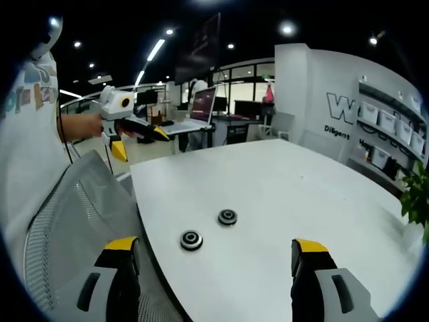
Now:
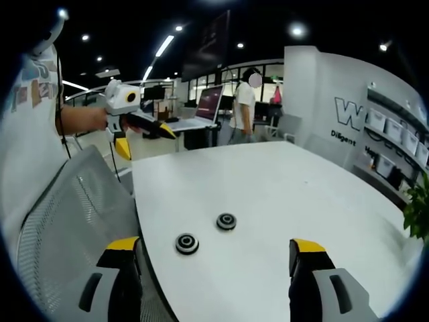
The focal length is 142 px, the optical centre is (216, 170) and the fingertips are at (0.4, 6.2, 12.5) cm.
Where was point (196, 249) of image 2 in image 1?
[200, 245]
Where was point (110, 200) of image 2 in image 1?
[112, 203]
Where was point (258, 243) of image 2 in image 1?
[259, 237]
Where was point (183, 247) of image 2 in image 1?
[187, 244]
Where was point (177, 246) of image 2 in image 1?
[181, 243]
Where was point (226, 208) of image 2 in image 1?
[226, 205]
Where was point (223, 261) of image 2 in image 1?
[227, 256]
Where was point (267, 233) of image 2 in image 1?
[267, 227]
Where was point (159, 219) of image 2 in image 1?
[161, 218]
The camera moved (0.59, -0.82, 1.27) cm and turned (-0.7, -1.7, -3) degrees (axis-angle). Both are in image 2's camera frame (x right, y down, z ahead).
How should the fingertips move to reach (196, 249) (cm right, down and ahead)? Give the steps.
In image 1: (200, 245)
Lens distortion: too large to triangulate
Depth by eye ≈ 23.3 cm
Right of the camera ≈ -3.7 cm
Down from the camera ≈ 14.8 cm
Offset = (right, down, depth) - fingertips = (-3.7, 14.8, 23.3) - (0.4, 6.2, 12.5) = (-4.1, 8.6, 10.8) cm
Between the fingers? no
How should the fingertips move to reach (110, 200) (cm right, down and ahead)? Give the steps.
In image 1: (112, 203)
Lens distortion: too large to triangulate
Depth by eye ≈ 23.4 cm
Right of the camera ≈ -22.4 cm
Down from the camera ≈ 6.3 cm
Offset = (right, down, depth) - fingertips = (-22.4, 6.3, 23.4) - (0.4, 6.2, 12.5) = (-22.8, 0.1, 10.9) cm
Between the fingers? no
